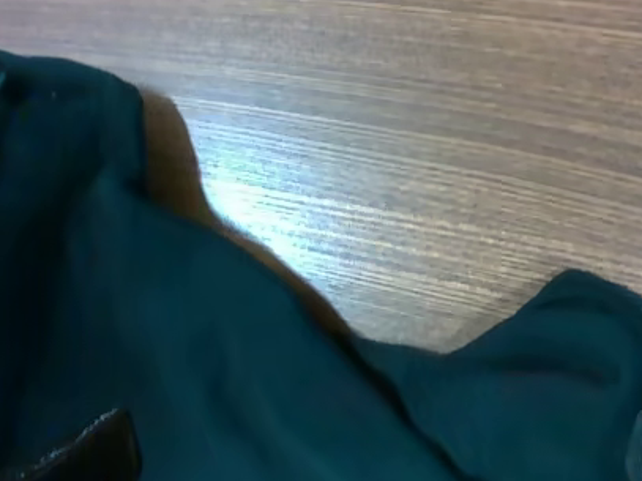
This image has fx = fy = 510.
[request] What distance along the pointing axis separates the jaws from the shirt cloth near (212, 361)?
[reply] 0.125 m.
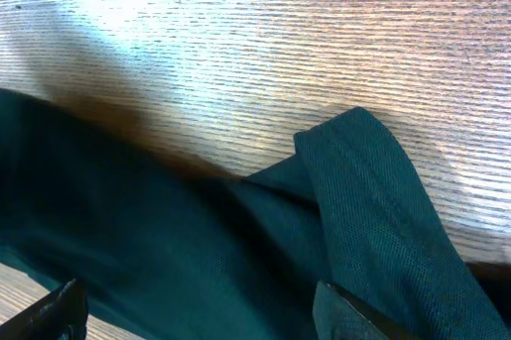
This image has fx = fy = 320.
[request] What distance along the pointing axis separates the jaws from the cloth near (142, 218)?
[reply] 0.075 m.
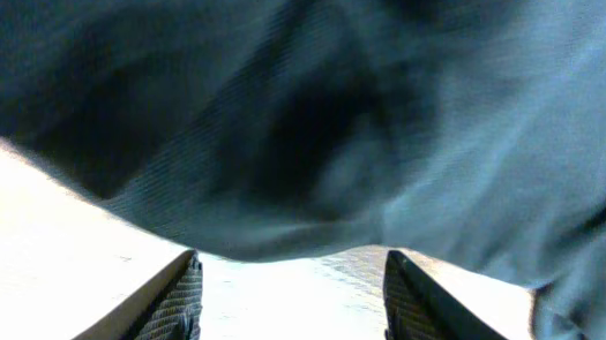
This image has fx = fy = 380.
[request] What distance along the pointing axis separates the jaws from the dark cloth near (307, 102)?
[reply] 0.041 m.
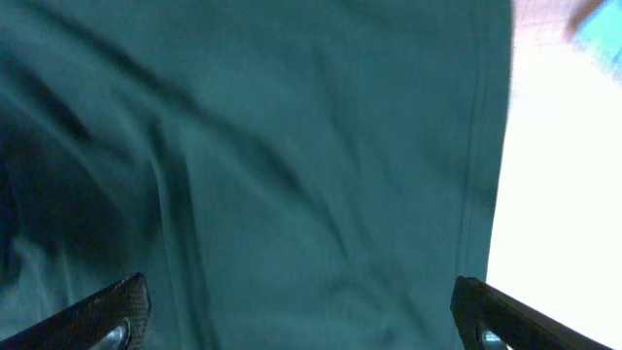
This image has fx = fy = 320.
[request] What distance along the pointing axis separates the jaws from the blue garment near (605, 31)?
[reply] 0.104 m.
